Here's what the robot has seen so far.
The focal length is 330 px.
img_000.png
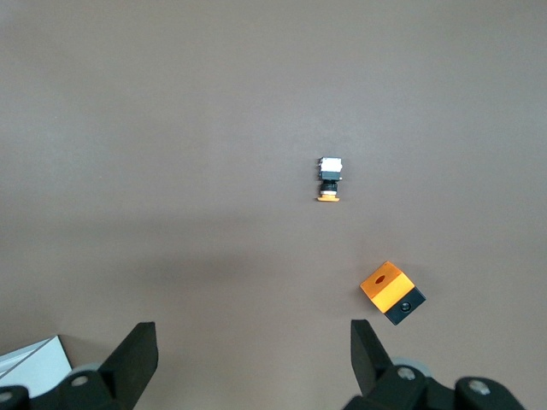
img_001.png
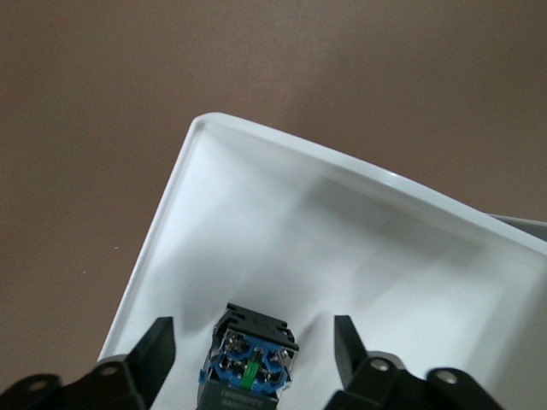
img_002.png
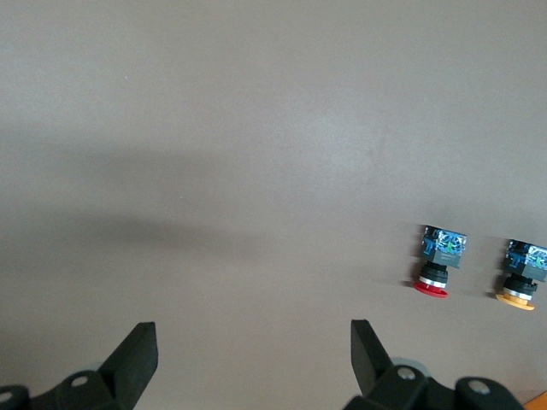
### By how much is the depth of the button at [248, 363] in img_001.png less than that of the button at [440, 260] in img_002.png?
22.9 cm

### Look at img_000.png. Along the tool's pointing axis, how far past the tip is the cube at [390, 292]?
roughly 37.6 cm

